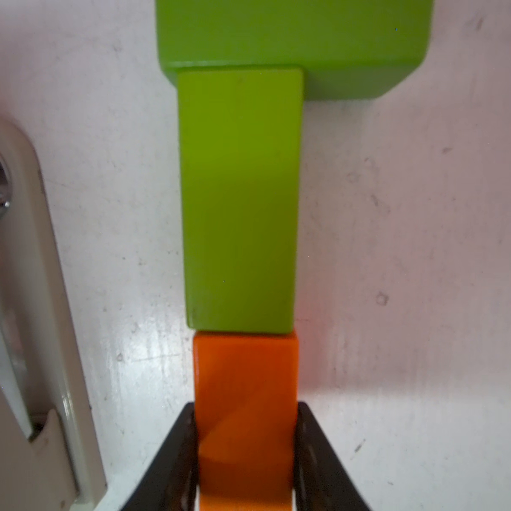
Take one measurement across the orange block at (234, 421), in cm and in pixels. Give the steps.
True span ≈ 2.9 cm
Edge pixels: (196, 421), (296, 421)
Span in pixels = 296 − 196 = 100 px
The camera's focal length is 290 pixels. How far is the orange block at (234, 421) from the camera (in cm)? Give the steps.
Depth = focal length × true span / span in pixels = 290 × 2.9 / 100 = 8.4 cm
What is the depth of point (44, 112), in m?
0.096
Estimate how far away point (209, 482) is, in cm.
8.4
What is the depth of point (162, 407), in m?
0.119
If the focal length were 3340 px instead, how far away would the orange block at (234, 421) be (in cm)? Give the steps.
Depth = focal length × true span / span in pixels = 3340 × 2.9 / 100 = 96.9 cm
